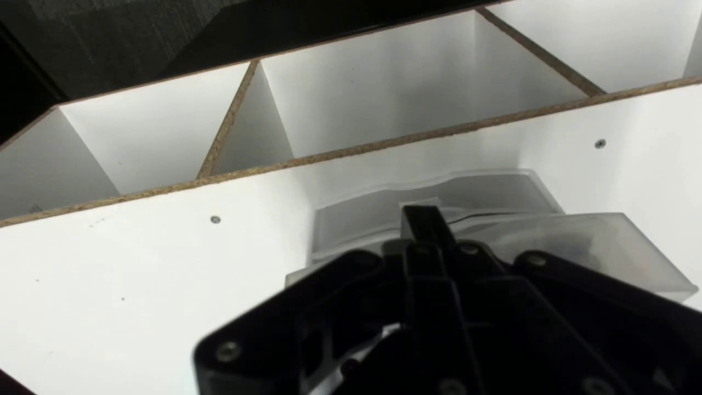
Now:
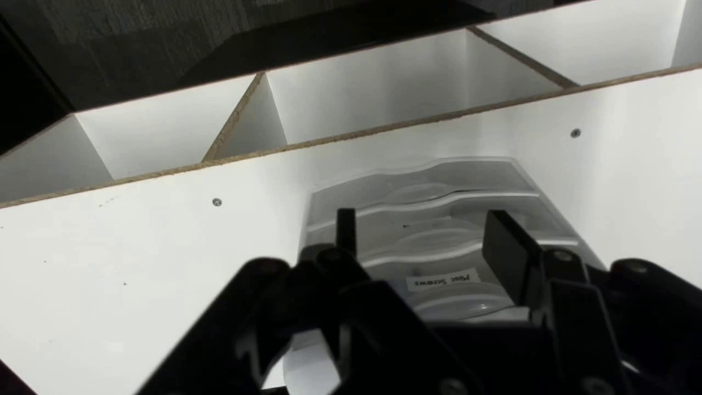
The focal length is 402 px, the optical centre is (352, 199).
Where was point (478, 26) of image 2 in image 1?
[488, 8]
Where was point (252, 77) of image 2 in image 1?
[246, 66]
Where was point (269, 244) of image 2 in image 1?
[272, 259]
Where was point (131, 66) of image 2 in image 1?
[116, 43]
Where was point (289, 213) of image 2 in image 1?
[293, 229]
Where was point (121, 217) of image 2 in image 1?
[115, 236]
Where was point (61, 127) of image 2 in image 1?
[45, 122]
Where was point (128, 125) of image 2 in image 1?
[117, 117]
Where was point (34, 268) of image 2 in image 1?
[28, 286]
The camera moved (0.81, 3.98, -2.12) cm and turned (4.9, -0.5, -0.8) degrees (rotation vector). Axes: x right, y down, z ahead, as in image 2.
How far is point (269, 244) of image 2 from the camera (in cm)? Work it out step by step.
In image 1: (272, 259)
Lens distortion: small
Corrected for the turn = (272, 259) rotated by (-4.9, 0.5, 0.8) degrees = (273, 293)
Parallax in y = 293 - 244 = 49 px
Pixels from centre = 293 - 199 = 94 px
Depth = (focal length * move down - pixels from centre * move ahead) / parallax = (402 * 3.98 - 94 * (-2.12)) / 49 = (1599.96 - (-199.28)) / 49 = 1799.24 / 49 = 36.7 cm
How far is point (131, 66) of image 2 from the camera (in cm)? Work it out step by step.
In image 1: (116, 43)
Lens distortion: small
Corrected for the turn = (116, 43) rotated by (-4.9, 0.5, 0.8) degrees = (129, 79)
Parallax in y = 79 - 66 = 13 px
Pixels from centre = 79 - 199 = -120 px
Depth = (focal length * move down - pixels from centre * move ahead) / parallax = (402 * 3.98 - (-120) * (-2.12)) / 13 = (1599.96 - 254.4) / 13 = 1345.56 / 13 = 103.5 cm
